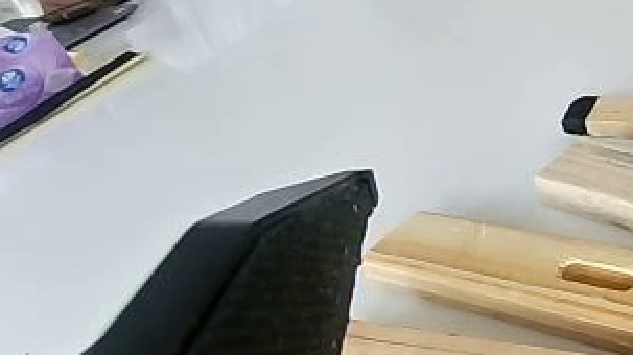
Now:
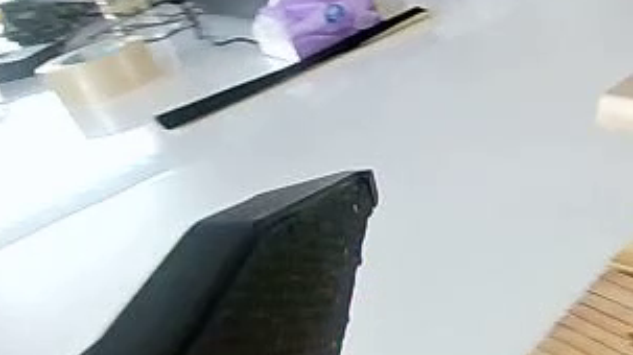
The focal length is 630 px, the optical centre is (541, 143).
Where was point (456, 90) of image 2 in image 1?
[174, 145]
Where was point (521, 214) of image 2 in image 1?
hidden
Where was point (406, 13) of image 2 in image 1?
[114, 62]
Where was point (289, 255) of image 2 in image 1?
on the gripper
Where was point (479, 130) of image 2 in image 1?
[199, 188]
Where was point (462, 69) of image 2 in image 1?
[183, 118]
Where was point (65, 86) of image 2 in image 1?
out of view
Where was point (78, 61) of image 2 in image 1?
out of view
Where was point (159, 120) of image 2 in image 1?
out of view
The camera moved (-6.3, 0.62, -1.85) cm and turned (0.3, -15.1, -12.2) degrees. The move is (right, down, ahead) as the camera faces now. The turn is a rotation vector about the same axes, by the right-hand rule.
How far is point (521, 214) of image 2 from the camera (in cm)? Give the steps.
In image 1: hidden, so can't triangulate
Depth: about 36.8 cm
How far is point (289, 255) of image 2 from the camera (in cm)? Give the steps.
In image 1: it moves with the camera, so can't triangulate
Depth: about 7.3 cm
